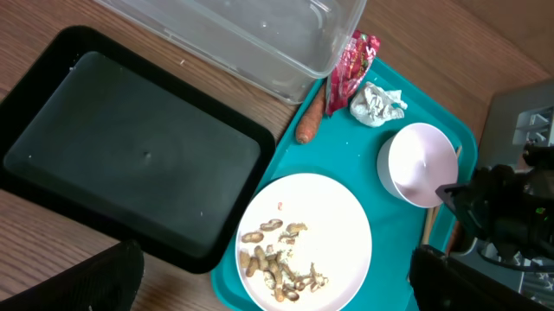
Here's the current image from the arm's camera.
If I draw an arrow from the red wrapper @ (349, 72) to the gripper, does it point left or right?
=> Left
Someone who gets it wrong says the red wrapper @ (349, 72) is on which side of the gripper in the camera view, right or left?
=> Left
